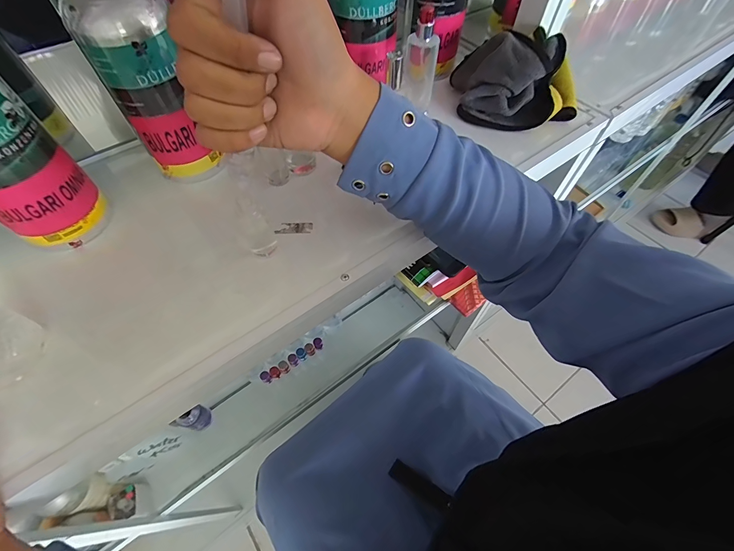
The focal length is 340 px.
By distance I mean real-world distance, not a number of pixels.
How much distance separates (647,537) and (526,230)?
21.6cm

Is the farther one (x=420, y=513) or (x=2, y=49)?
(x=420, y=513)

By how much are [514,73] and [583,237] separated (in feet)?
0.650

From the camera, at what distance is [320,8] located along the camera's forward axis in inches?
7.10

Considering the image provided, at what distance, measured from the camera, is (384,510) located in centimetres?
47.3

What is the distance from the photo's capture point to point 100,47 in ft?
0.819

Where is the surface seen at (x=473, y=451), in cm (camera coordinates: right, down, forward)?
(15.4, 25.3, 49.0)

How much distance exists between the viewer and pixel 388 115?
0.229 m

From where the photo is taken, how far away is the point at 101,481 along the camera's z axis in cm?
75.5

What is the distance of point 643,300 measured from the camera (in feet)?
0.778

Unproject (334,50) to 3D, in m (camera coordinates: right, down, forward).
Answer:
(-0.018, -0.128, 0.194)

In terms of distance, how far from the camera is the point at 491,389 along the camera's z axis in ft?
1.783

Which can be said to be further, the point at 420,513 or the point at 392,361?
the point at 392,361

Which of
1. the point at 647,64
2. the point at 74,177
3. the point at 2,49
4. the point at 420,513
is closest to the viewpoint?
the point at 74,177

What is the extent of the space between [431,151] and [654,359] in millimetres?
210

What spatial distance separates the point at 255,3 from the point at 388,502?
561 mm

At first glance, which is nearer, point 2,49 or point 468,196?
point 468,196

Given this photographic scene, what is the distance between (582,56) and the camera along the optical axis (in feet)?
2.440

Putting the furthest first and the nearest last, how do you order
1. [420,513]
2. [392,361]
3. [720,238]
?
1. [720,238]
2. [392,361]
3. [420,513]

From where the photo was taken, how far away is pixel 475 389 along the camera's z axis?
1.761 ft

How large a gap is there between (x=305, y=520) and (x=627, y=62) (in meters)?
1.061

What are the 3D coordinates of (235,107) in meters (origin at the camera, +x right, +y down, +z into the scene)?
(-0.074, -0.095, 0.192)

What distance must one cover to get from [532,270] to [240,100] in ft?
0.843
